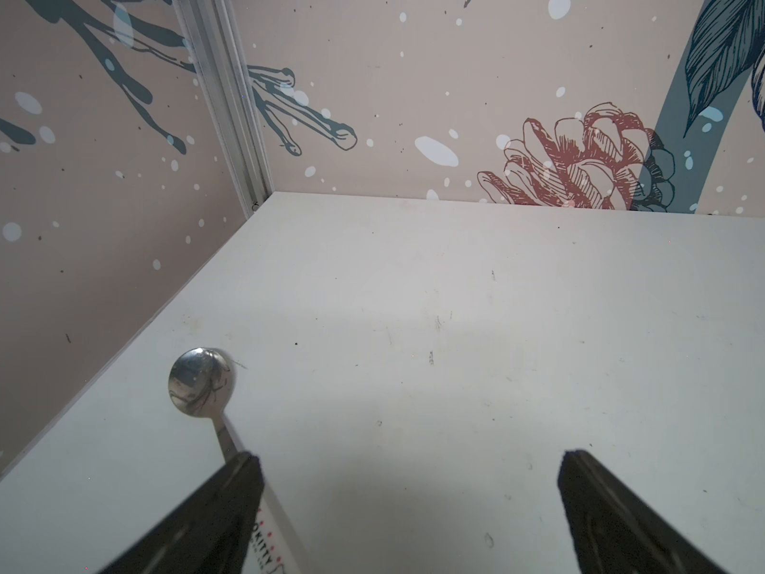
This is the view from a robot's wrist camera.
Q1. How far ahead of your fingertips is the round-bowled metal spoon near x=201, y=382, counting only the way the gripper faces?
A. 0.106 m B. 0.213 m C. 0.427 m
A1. A.

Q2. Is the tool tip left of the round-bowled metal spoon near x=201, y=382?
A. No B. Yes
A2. A.

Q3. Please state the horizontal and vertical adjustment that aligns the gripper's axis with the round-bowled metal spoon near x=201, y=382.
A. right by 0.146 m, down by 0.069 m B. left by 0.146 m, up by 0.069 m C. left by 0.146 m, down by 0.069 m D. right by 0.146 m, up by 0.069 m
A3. C.

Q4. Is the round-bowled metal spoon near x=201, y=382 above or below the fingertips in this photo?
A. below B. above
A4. B.

